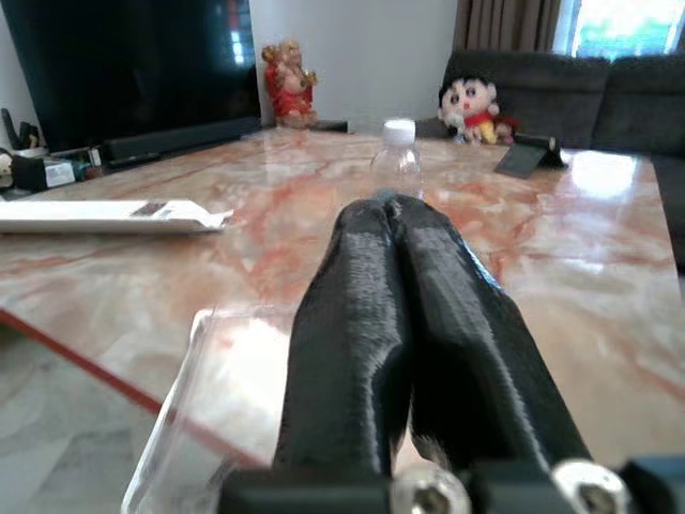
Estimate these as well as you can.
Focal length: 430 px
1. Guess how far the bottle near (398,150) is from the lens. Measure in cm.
About 39.2 centimeters.
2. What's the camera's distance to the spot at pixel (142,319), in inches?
Its depth is about 14.1 inches.
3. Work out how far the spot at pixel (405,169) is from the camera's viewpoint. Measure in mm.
Depth: 394 millimeters.
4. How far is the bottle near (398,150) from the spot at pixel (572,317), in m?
Looks like 0.200 meters.
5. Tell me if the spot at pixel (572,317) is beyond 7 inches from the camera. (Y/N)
Y.
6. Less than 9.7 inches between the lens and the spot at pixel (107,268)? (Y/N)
N.
